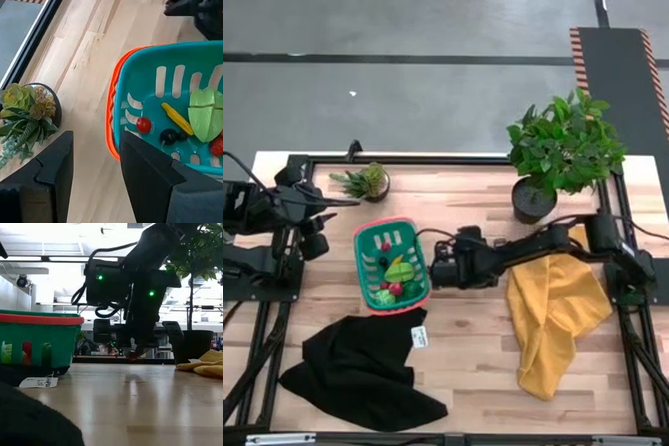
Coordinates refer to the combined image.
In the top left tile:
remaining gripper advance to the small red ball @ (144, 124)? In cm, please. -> ~21.2 cm
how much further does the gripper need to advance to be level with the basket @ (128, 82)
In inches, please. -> ~8.7 in
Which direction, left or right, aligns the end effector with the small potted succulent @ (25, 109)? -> Left
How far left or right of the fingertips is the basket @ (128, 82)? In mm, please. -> 62 mm right
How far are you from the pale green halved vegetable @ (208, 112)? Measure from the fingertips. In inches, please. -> ~10.0 in
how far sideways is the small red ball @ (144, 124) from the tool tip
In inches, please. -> 3.5 in right
